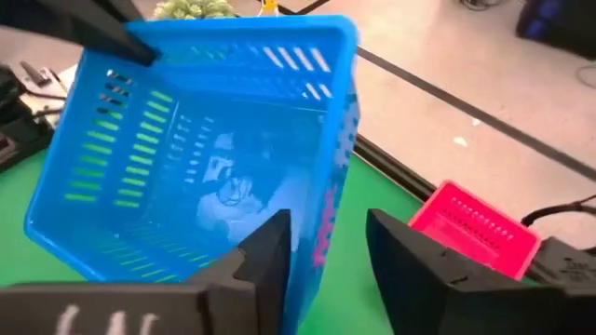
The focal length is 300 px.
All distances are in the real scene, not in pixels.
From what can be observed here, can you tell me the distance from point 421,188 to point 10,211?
60.4cm

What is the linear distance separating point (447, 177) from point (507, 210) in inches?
10.67

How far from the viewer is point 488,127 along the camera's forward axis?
1520 millimetres

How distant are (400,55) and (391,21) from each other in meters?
0.377

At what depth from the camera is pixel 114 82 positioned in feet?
0.596

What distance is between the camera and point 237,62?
0.152 metres

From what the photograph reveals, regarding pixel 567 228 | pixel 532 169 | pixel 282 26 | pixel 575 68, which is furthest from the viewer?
pixel 575 68

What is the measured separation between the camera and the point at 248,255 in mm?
69

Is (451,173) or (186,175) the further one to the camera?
(451,173)

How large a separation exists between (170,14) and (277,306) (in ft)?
1.748

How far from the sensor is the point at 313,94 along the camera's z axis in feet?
0.524

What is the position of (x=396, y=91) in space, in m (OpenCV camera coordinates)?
(0.548, -0.444, 1.710)

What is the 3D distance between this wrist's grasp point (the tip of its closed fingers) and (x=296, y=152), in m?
0.074

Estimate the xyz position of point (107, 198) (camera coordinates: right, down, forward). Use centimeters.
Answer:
(-12.4, 1.8, 19.3)

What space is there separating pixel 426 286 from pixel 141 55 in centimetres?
16.4

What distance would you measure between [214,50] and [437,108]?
1687 millimetres

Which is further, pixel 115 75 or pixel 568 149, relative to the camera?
pixel 568 149

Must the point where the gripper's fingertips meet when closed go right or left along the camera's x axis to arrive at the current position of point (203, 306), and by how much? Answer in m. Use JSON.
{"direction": "left", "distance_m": 0.022}

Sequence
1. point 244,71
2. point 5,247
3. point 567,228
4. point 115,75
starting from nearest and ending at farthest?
point 244,71 < point 115,75 < point 5,247 < point 567,228

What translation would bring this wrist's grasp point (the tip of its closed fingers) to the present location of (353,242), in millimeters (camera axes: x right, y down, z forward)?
(60, 76, 286)

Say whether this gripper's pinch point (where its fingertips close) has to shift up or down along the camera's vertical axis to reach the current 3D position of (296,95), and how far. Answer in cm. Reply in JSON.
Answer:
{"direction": "up", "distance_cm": 6.0}

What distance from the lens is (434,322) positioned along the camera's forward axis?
6.3cm

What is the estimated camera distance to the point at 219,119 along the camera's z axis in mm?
199

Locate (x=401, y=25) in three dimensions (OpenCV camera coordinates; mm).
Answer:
(702, -993, 2065)

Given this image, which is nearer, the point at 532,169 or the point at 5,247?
the point at 5,247

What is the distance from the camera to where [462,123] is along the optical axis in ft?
5.076

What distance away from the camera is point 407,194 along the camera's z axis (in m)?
0.427
